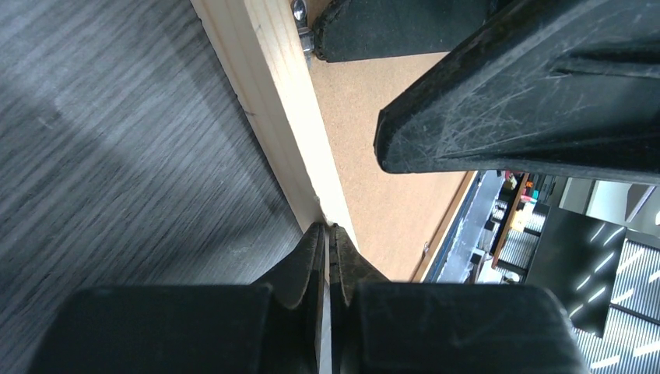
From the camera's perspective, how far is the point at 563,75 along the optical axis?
63 millimetres

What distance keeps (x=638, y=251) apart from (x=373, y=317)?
4.503 metres

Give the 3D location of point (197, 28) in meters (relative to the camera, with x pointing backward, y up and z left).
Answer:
(-0.089, 0.043, 0.035)

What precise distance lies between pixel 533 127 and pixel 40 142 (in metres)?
0.103

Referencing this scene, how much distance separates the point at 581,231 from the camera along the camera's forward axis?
3.430 m

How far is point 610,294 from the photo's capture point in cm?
318.1

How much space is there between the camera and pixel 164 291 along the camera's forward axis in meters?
0.033

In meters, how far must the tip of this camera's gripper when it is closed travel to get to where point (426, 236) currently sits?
0.212

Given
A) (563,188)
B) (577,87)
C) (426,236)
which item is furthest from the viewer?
(563,188)

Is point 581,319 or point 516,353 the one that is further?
point 581,319

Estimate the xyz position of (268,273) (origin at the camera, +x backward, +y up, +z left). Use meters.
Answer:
(-0.089, -0.022, 0.016)

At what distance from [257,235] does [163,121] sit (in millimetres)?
62

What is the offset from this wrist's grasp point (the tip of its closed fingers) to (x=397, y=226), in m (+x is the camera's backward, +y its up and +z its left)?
(-0.108, -0.010, -0.054)

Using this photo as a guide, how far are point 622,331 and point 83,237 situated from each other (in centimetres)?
444.6

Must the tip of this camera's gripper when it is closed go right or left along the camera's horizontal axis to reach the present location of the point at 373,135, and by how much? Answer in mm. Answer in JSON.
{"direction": "right", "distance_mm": 27}

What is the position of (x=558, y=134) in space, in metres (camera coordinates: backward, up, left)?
(-0.075, 0.012, -0.051)

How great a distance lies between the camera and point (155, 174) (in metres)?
0.092

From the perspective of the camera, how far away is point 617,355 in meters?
3.166

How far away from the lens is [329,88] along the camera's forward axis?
5.57 inches

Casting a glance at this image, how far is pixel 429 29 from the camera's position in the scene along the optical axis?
0.119 m

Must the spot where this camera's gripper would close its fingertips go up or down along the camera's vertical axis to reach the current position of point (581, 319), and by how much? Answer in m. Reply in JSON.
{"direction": "down", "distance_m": 1.236}

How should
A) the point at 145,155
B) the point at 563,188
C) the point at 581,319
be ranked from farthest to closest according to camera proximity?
the point at 563,188
the point at 581,319
the point at 145,155

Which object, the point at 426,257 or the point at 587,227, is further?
the point at 587,227

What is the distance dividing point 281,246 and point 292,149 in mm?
60

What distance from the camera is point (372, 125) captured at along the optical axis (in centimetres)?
18.2

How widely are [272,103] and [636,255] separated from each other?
4468 millimetres

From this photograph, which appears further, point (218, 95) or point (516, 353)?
point (218, 95)
